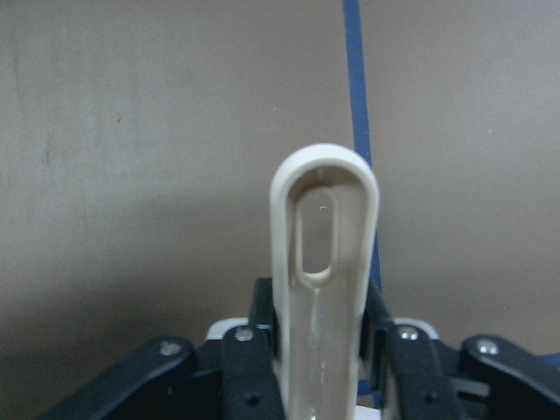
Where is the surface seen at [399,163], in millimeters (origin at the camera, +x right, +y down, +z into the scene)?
(68, -27, 239)

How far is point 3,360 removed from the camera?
21.4 cm

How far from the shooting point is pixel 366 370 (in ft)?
0.426

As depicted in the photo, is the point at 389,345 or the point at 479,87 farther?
the point at 479,87

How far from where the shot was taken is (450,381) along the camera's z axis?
8.5 centimetres

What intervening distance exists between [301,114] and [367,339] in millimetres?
145

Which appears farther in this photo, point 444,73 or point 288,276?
point 444,73

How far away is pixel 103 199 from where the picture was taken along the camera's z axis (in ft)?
0.732

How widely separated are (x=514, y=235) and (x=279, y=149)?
0.150m

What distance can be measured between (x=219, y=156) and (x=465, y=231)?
15.1 centimetres

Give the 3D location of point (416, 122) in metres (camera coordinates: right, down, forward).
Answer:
(0.079, -0.052, 0.241)

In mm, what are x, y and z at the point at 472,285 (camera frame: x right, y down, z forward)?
(112, 45, 239)

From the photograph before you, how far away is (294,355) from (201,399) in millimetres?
58

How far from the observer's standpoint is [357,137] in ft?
0.780

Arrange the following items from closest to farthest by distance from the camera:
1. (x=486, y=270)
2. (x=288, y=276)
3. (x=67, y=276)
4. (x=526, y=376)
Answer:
(x=526, y=376)
(x=288, y=276)
(x=67, y=276)
(x=486, y=270)

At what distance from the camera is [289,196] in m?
0.127

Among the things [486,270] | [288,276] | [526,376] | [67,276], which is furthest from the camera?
[486,270]

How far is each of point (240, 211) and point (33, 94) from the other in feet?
0.429

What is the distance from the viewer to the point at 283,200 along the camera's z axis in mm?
125

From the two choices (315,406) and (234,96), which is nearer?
(315,406)

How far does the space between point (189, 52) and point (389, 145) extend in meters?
0.128

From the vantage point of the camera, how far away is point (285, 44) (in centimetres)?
23.7

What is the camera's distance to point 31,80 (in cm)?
22.3
